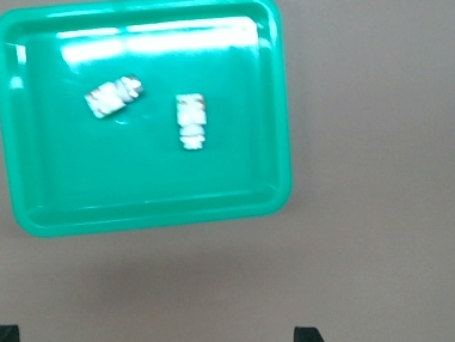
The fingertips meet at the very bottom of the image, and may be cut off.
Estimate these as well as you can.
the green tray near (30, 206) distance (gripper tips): 16.8 inches.
